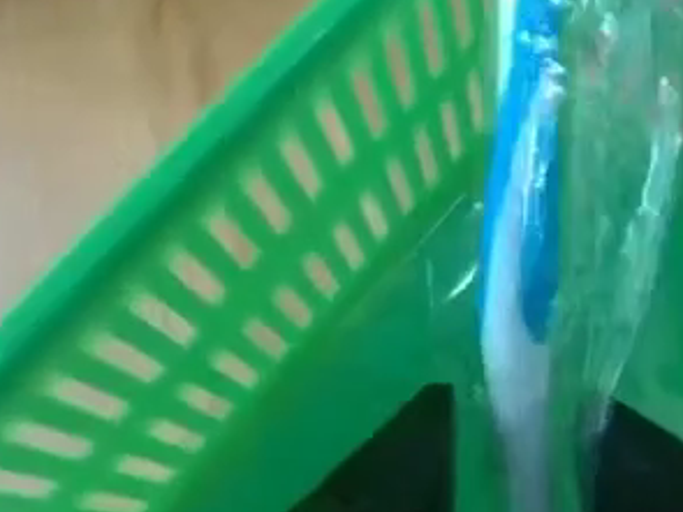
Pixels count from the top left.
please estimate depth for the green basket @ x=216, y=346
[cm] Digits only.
12.1
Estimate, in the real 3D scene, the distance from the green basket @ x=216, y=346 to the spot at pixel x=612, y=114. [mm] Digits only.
69
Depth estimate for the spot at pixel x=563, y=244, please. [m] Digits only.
0.099
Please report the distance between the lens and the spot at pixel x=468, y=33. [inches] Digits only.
4.6
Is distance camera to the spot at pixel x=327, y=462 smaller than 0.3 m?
Yes.
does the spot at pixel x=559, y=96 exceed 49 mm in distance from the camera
Yes.
